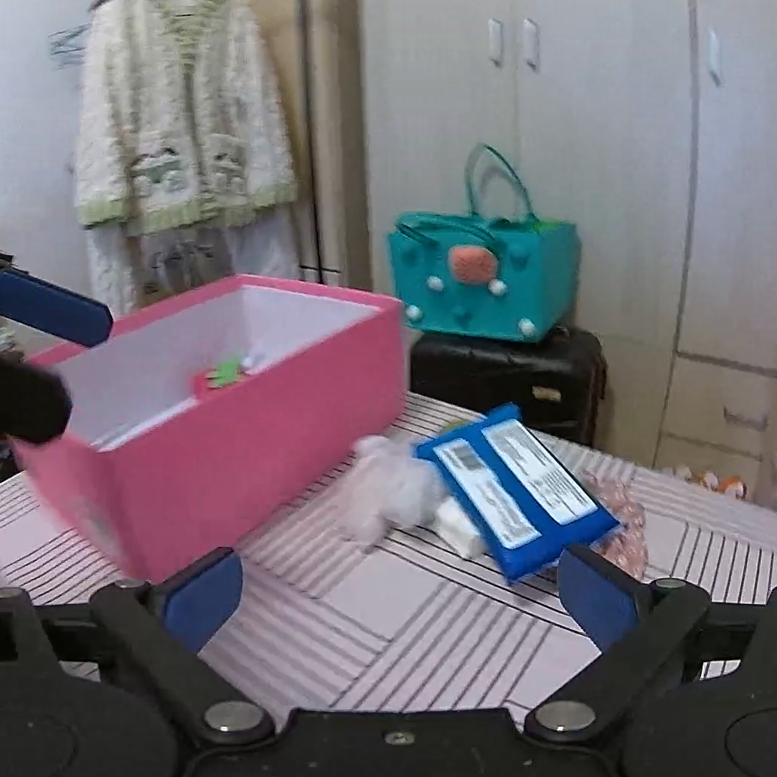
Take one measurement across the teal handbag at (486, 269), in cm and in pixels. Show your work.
Real size ≈ 29.6 cm
Edges: (428, 212), (549, 330)
Size in pixels = √((549 - 428)² + (330 - 212)²) = 169 px
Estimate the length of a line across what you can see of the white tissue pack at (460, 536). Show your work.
Real size ≈ 4.2 cm
Edges: (438, 507), (477, 559)
Size in pixels = √((477 - 438)² + (559 - 507)²) = 65 px
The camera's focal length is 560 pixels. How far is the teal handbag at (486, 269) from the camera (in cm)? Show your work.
Depth = focal length × real size / size in pixels = 560 × 29.6 / 169 = 98.1 cm
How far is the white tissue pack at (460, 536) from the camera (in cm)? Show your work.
Depth = focal length × real size / size in pixels = 560 × 4.2 / 65 = 36.2 cm
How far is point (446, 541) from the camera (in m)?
0.363
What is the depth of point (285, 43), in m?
1.170
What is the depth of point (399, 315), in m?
0.466
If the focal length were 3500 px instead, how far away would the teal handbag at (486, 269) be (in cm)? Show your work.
Depth = focal length × real size / size in pixels = 3500 × 29.6 / 169 = 613.0 cm
